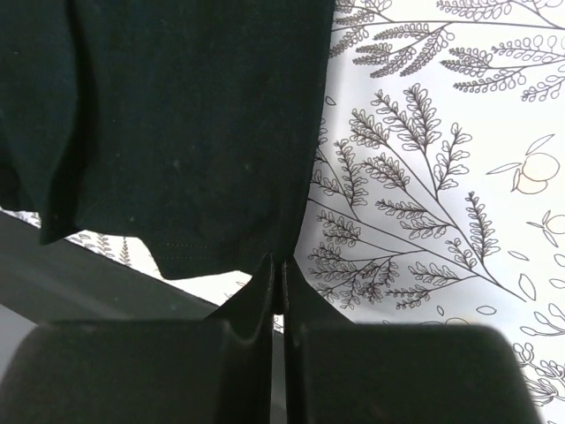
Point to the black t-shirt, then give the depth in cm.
(177, 124), 14.5 cm

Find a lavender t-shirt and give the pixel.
I can't find the lavender t-shirt in this picture.

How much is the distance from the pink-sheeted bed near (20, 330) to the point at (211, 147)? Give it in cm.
I can't find the pink-sheeted bed in this picture.

